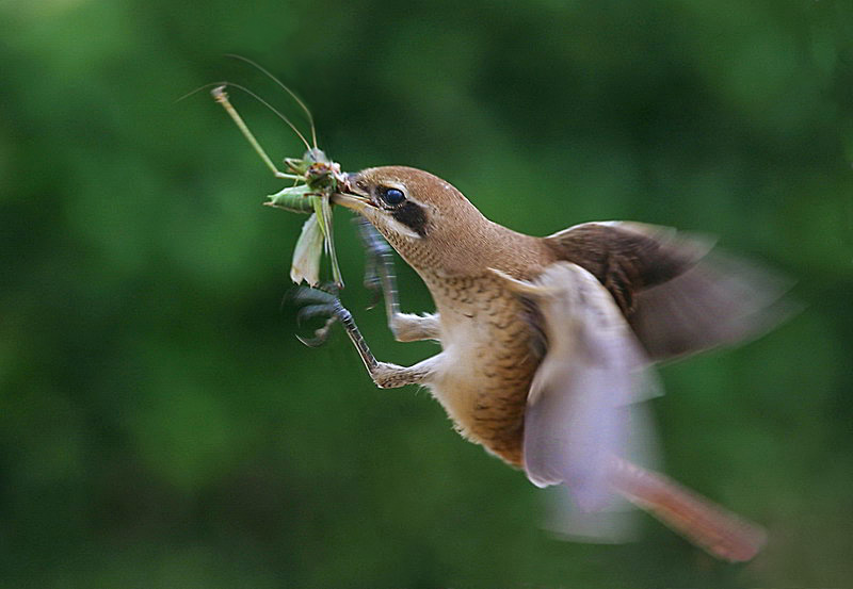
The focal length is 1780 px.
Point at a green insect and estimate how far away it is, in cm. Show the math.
Pixel: (302, 194)
Edge pixels: (242, 58), (338, 285)
Span in pixels = √((338 - 242)² + (285 - 58)²) = 246 px
Actual span ≈ 7.7 cm
Distance from the camera = focal length × actual span / span in pixels = 1780 × 7.7 / 246 = 55.7 cm
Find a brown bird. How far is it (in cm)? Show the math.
Pixel: (553, 337)
Edge pixels: (336, 200), (762, 533)
Span in pixels = √((762 - 336)² + (533 - 200)²) = 541 px
Actual span ≈ 16.8 cm
Distance from the camera = focal length × actual span / span in pixels = 1780 × 16.8 / 541 = 55.3 cm
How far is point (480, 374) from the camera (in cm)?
56.2
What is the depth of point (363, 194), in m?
0.551
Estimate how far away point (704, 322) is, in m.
0.573
